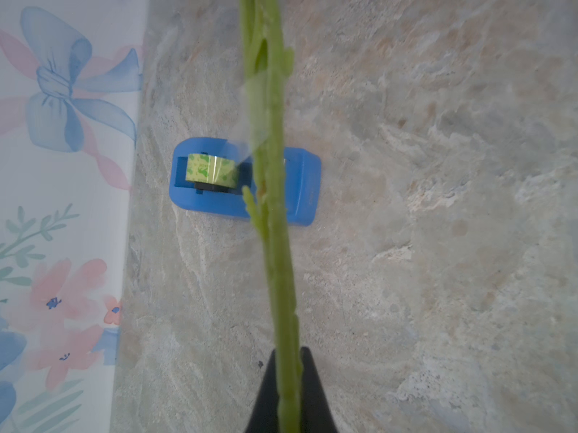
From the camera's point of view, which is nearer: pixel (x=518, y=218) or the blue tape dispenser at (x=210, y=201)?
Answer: That would be pixel (x=518, y=218).
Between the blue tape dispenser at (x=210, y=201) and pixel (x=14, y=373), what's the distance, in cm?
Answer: It comes to 30.1 cm.
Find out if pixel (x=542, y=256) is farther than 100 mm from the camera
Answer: yes
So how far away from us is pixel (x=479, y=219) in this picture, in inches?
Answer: 5.3 in from the camera.
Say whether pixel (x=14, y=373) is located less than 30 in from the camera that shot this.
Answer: yes
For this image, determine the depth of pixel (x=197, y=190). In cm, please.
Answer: The depth is 18.3 cm.
